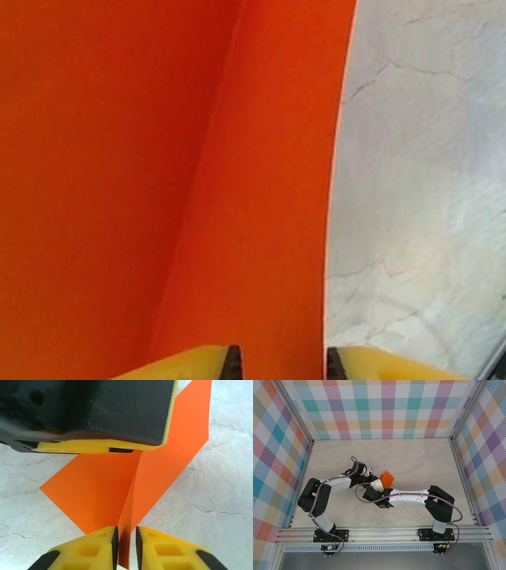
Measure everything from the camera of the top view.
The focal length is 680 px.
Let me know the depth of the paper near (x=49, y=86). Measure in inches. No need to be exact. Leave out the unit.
5
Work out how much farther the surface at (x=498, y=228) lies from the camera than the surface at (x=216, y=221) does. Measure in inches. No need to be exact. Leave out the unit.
10
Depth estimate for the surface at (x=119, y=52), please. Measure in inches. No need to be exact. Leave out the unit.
6
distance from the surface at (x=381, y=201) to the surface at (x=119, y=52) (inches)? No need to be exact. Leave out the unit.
6
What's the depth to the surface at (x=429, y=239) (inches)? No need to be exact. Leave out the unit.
13
